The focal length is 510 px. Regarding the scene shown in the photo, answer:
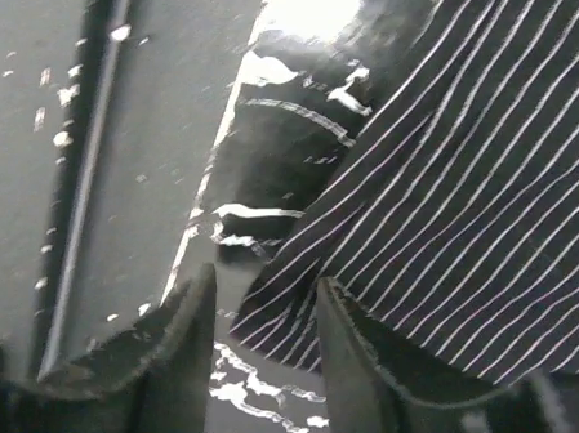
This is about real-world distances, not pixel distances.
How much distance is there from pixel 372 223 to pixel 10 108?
0.360 feet

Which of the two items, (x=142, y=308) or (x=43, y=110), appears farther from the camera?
(x=142, y=308)

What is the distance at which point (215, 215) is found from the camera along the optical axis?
150 mm

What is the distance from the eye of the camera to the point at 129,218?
16.0 centimetres

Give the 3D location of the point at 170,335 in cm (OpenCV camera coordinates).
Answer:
(-2.2, 2.2, 9.4)

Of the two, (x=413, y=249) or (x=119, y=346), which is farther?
(x=413, y=249)

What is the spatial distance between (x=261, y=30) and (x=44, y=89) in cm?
6.5

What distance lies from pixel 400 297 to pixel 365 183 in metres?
0.037

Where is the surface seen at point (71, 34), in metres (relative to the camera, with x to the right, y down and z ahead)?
(-0.058, -0.049, 0.132)

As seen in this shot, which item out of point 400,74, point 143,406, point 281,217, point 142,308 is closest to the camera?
point 143,406

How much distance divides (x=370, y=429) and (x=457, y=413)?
33mm

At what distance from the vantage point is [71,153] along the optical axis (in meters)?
0.150

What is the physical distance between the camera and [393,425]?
0.059 meters

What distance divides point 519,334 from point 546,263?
2.4cm

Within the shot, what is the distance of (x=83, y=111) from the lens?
14.4cm

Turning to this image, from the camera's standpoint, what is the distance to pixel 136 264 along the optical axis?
166 millimetres

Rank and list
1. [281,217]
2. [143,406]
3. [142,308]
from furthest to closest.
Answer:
[142,308] > [281,217] > [143,406]

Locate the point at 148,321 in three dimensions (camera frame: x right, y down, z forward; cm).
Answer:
(-2.9, 2.2, 10.2)

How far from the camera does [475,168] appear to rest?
12.9 centimetres

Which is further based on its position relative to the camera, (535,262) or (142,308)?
(142,308)

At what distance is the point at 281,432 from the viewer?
0.184m

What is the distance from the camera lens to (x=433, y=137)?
0.418 ft
